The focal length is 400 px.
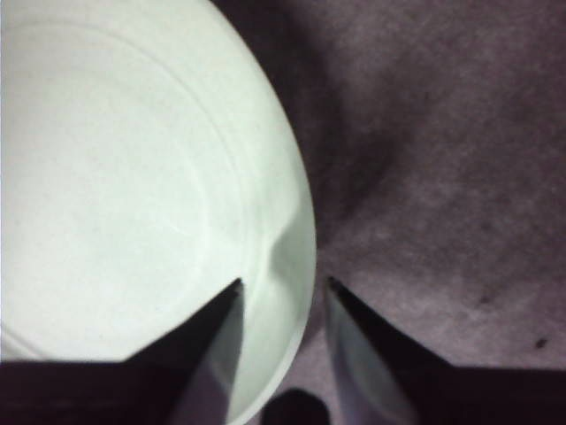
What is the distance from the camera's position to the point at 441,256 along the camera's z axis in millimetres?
138

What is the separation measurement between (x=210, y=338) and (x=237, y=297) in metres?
0.024

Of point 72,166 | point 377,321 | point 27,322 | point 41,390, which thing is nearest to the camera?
point 41,390

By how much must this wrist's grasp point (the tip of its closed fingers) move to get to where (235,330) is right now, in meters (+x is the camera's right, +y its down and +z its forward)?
(-0.016, 0.009, -0.018)

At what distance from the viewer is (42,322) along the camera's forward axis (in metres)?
0.179

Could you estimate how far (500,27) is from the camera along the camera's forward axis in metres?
0.115

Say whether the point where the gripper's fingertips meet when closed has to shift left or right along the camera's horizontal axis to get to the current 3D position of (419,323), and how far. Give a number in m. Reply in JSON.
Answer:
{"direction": "right", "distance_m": 0.048}

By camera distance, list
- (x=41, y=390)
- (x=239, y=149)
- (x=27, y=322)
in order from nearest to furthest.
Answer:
1. (x=41, y=390)
2. (x=239, y=149)
3. (x=27, y=322)

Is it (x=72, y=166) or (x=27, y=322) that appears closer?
(x=72, y=166)

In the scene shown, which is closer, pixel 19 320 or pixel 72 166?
pixel 72 166

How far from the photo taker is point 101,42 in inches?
5.16

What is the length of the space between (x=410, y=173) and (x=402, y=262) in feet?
0.106

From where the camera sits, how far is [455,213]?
133mm

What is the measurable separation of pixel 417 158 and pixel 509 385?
0.281 feet

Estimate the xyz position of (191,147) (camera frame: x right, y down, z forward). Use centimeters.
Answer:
(-3.3, -2.1, 13.4)

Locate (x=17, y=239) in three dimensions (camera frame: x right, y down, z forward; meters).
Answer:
(-0.114, 0.012, 0.168)

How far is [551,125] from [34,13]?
0.171 meters

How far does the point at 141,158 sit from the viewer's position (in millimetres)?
140

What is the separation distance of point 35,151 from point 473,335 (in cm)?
17.5

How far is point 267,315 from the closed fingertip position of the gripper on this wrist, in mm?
14

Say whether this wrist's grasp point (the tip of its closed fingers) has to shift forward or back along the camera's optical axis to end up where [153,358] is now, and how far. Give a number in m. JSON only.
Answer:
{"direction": "back", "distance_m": 0.054}

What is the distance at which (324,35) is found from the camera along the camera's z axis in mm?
126

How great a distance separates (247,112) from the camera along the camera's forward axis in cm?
11.8

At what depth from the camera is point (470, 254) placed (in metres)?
0.136

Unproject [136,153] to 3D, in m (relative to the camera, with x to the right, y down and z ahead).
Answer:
(-0.054, -0.020, 0.140)

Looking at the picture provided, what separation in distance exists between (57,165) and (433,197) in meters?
0.136

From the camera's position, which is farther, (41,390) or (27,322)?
(27,322)
